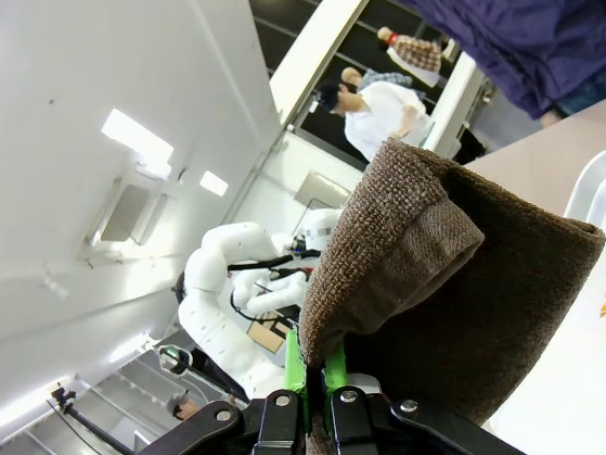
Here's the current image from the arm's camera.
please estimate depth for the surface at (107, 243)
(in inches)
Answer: 116.2 in
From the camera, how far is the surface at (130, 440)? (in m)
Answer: 3.228 m
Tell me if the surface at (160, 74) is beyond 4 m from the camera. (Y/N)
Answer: N
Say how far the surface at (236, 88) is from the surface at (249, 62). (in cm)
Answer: 30.7 cm
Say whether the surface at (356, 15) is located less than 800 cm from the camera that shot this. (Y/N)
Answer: Y
